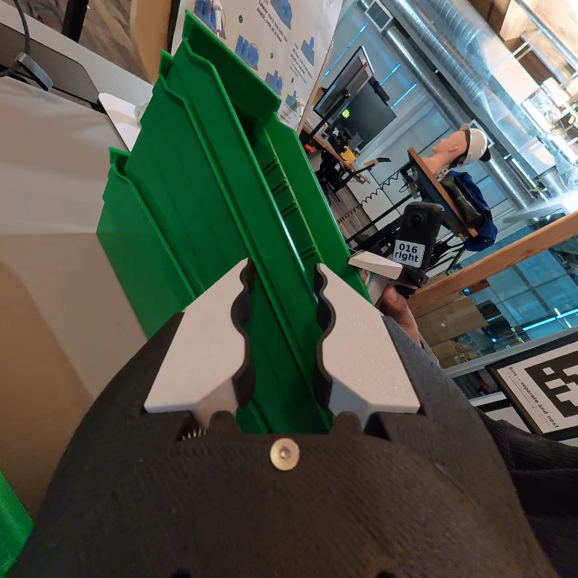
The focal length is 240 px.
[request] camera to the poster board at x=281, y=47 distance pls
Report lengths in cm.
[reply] 36.4 centimetres
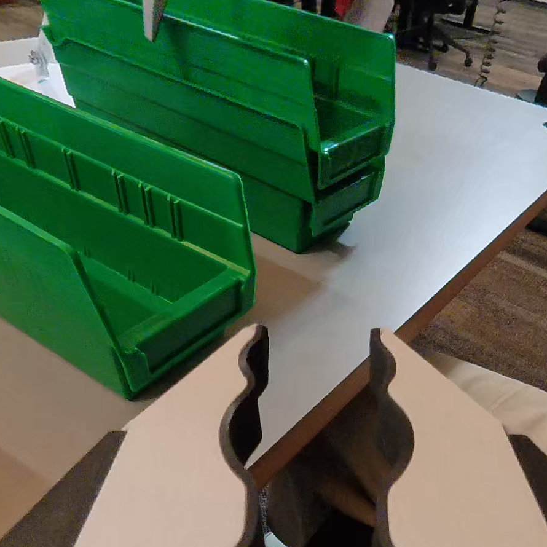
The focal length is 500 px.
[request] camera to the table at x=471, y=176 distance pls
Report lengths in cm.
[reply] 56.6 centimetres
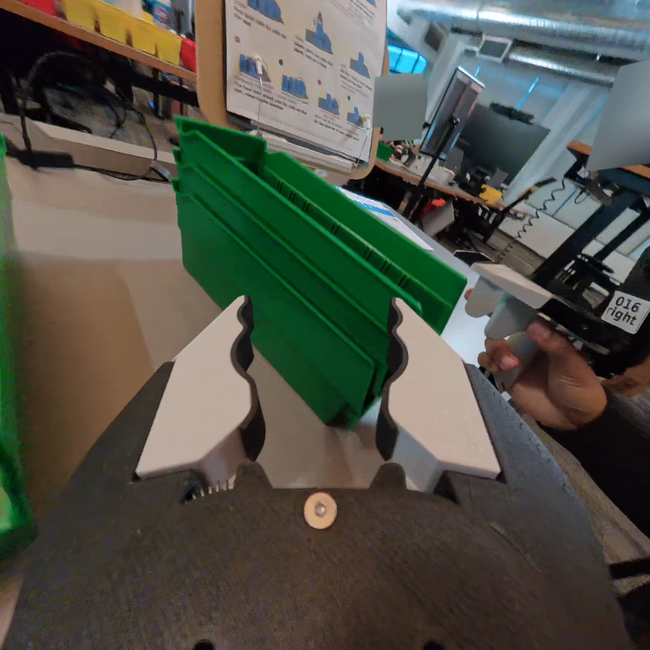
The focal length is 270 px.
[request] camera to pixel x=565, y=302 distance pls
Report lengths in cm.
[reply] 23.2 centimetres
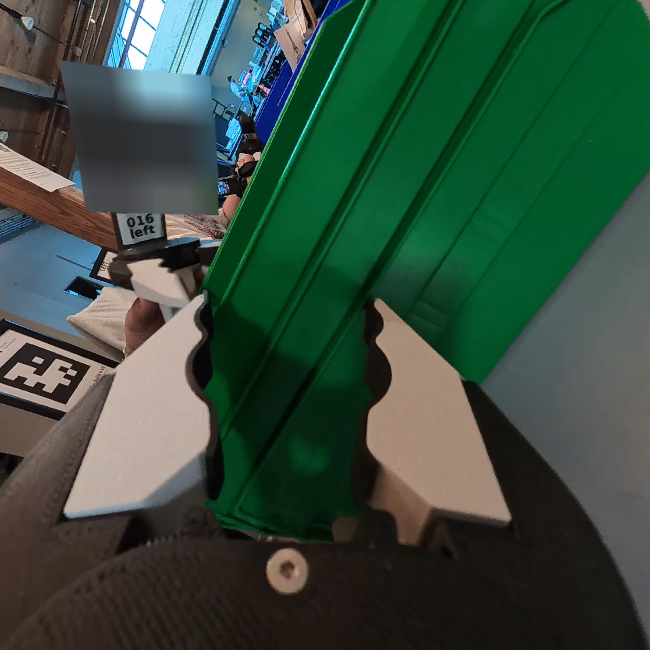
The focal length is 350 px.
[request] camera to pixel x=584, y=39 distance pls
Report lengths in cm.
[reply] 14.2 centimetres
